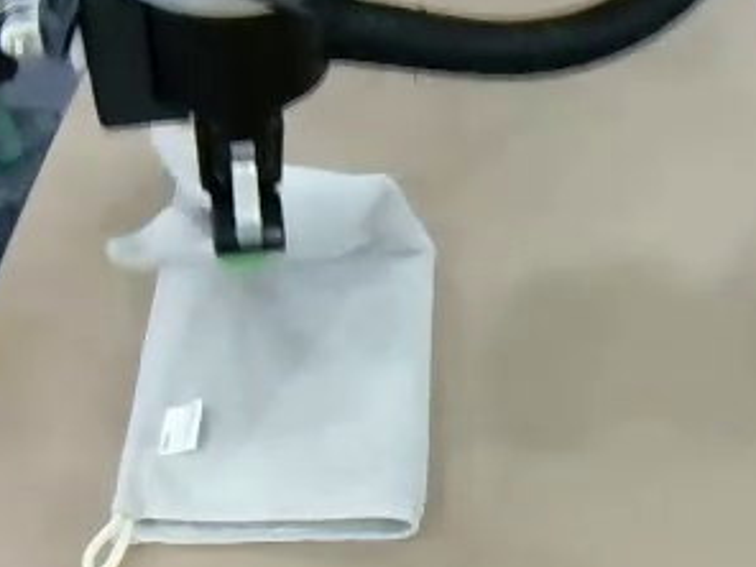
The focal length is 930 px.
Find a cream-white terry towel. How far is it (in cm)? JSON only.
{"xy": [282, 399], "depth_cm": 51.7}
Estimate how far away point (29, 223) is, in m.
0.610
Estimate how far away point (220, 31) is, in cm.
27.7
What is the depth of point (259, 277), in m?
0.570
